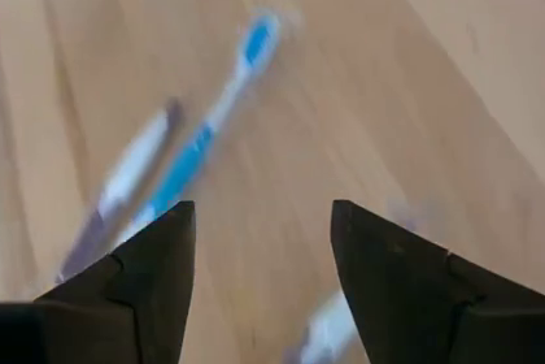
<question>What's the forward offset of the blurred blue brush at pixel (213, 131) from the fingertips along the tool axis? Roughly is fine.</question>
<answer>approximately 11cm</answer>
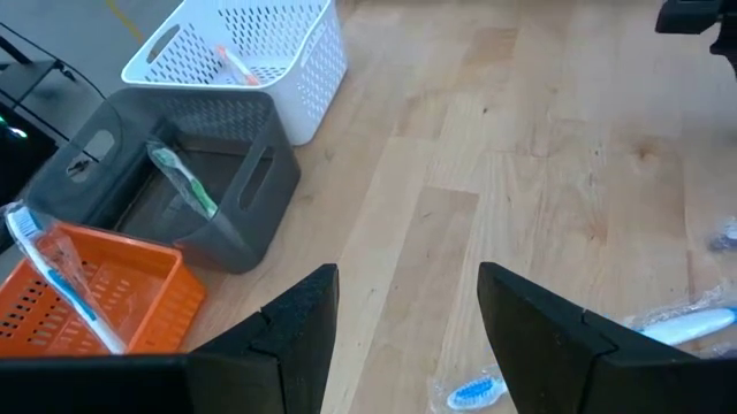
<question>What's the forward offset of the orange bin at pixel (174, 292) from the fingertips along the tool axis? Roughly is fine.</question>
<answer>approximately 13cm</answer>
